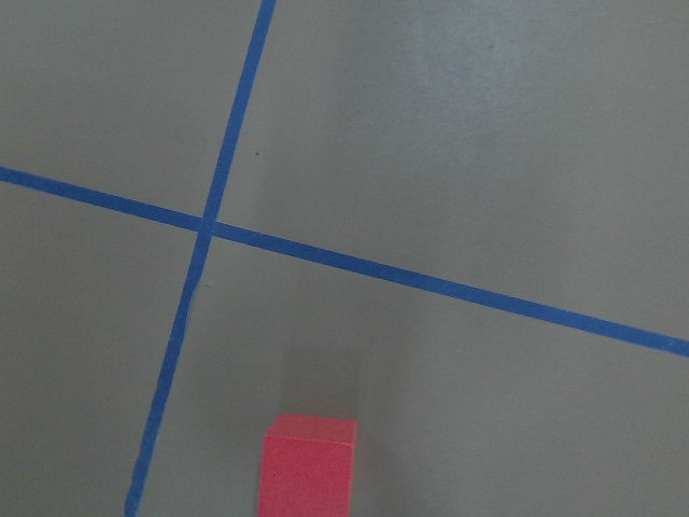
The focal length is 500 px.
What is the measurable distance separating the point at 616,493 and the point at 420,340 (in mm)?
156

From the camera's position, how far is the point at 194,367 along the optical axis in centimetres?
33.6

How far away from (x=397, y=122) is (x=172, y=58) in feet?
0.54

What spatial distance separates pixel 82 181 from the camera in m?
0.35

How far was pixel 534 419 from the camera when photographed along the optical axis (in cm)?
32.0

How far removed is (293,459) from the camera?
0.908 ft

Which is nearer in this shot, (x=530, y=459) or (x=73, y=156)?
(x=530, y=459)

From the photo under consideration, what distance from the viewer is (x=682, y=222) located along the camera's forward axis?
12.60 inches

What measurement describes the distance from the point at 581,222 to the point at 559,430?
0.14m

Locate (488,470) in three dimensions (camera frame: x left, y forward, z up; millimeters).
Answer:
(-93, 320, -138)

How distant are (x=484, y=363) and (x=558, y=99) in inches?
7.13

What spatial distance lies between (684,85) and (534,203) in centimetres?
12.5

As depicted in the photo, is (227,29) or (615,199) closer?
(615,199)

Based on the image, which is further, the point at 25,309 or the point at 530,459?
the point at 25,309

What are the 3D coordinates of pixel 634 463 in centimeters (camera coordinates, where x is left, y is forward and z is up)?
(-18.4, 31.4, -13.2)

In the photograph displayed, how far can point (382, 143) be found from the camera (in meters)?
0.34

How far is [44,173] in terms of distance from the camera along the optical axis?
35.1 centimetres

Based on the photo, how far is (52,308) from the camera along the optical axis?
34.5 centimetres

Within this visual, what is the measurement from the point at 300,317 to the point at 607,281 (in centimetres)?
20.2

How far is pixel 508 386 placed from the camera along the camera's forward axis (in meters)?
0.32

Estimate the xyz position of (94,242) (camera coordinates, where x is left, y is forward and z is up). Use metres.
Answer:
(0.174, 0.345, 0.010)
